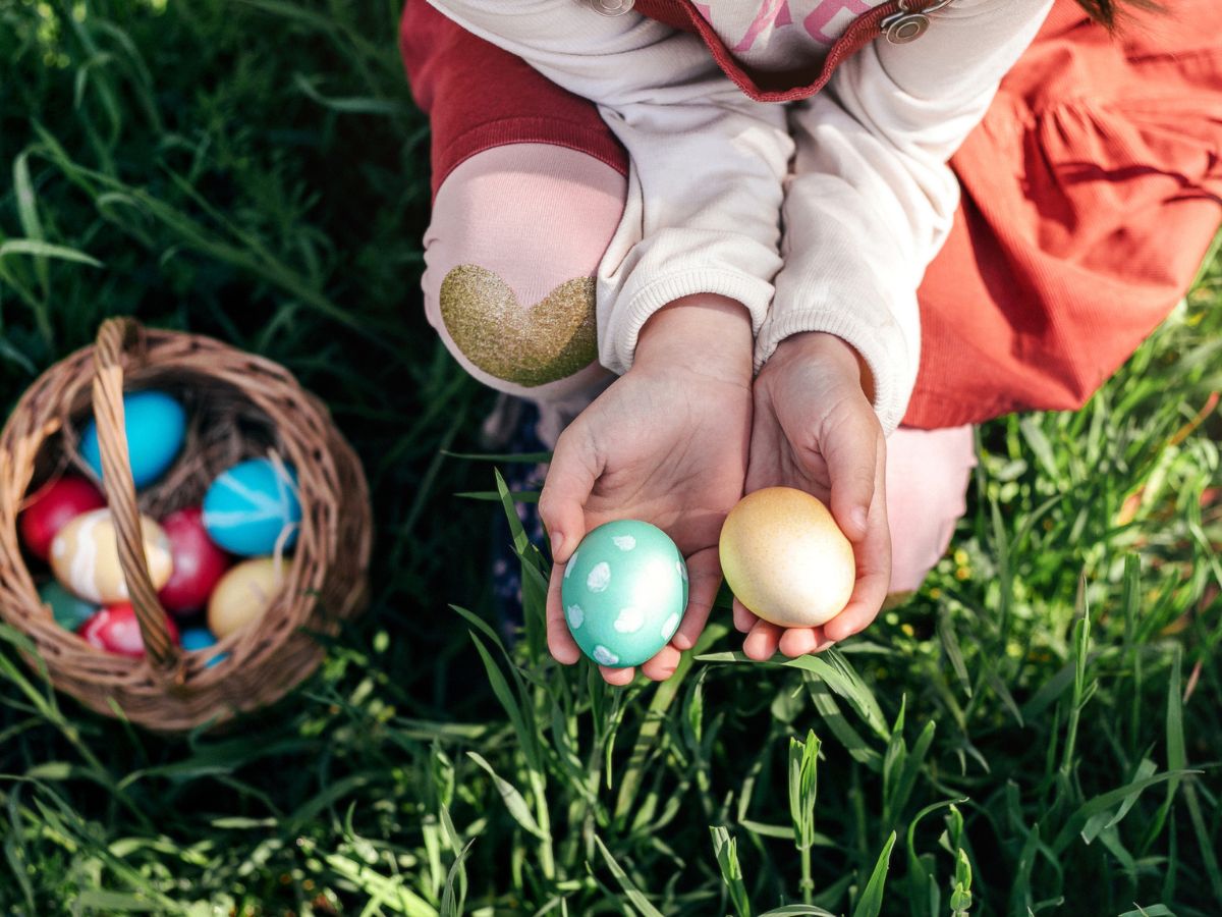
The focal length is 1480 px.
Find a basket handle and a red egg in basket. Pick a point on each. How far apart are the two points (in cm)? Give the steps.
Basket handle: at (124, 484), depth ≈ 60.2 cm
Red egg in basket: at (190, 562), depth ≈ 70.0 cm
Gap in the image plane ≈ 3.9 cm
Depth gap = 70.0 - 60.2 = 9.8 cm
Straight-line distance = √(gap in the image plane² + depth gap²) = √(3.9² + 9.8²) = 10.5 cm
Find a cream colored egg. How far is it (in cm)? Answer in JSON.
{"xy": [787, 557], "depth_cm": 50.3}
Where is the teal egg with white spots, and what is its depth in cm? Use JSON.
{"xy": [624, 592], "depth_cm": 50.9}
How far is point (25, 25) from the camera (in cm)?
80.4
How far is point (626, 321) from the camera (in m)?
0.566
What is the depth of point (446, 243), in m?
0.584
